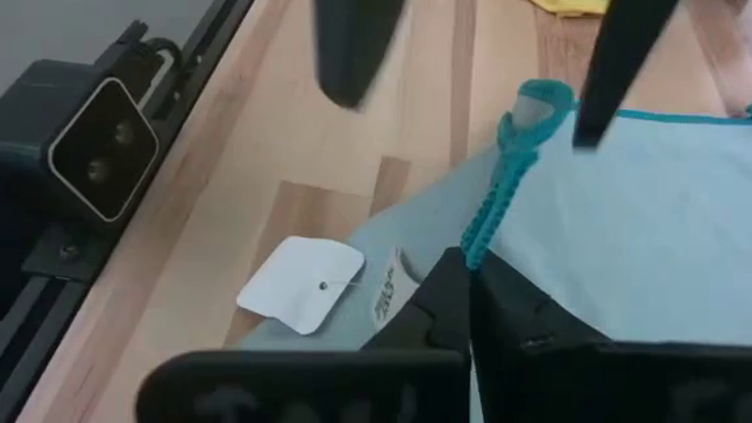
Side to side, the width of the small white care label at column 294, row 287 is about 3 cm.
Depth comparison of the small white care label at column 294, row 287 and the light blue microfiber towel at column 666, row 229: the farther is the light blue microfiber towel.
